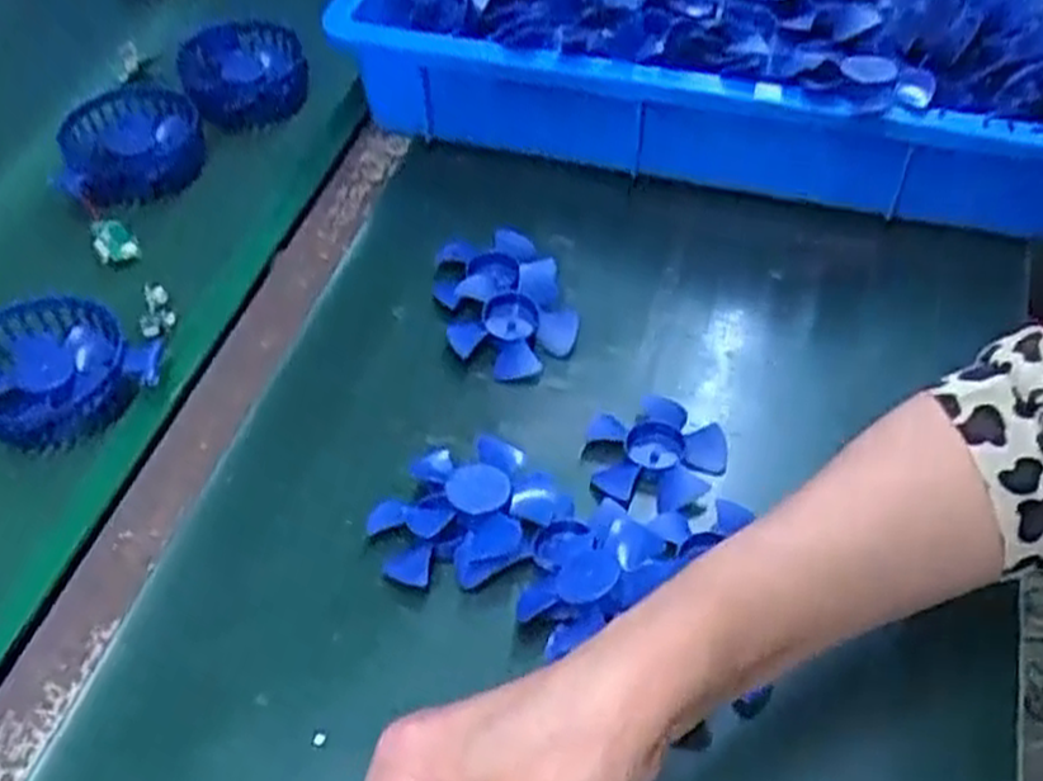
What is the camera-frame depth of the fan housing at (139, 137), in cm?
65.0
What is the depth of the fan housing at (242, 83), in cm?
69.9
